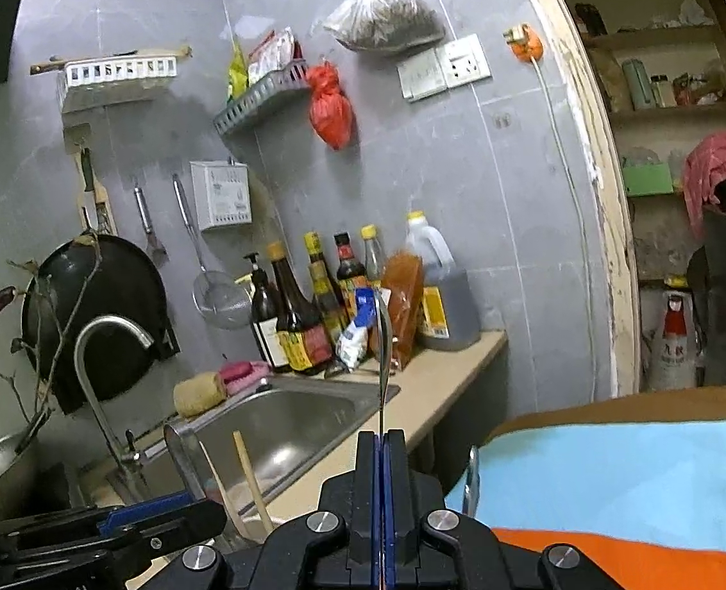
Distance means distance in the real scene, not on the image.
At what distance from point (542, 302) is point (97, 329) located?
2.417ft

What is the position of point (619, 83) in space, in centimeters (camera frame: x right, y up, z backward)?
(114.2, 101.5, -132.9)

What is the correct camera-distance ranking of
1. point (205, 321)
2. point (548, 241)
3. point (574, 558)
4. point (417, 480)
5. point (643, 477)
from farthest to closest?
point (205, 321), point (548, 241), point (643, 477), point (417, 480), point (574, 558)

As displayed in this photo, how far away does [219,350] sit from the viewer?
2.764 ft

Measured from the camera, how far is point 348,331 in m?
0.76

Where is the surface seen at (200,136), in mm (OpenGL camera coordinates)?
(-389, 390, -843)

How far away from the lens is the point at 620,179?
54.0 cm

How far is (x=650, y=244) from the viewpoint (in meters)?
1.47

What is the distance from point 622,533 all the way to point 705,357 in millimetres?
1451

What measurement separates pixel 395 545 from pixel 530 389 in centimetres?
73.2

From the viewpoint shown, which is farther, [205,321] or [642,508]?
[205,321]

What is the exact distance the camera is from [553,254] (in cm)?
61.7

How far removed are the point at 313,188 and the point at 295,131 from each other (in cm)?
15.1

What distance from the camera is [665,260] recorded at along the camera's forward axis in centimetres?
143.1

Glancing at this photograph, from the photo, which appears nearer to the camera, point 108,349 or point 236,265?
point 108,349

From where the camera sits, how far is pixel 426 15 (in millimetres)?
555

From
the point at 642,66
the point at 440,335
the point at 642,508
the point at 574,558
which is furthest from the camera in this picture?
the point at 642,66

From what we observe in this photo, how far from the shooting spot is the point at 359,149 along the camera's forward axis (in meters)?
0.79

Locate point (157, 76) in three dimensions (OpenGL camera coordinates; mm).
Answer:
(-418, 462, -641)

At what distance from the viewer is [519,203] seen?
0.63 meters

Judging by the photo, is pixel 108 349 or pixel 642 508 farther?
pixel 108 349

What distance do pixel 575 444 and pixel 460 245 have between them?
1.517 feet

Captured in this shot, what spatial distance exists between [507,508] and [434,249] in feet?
1.53
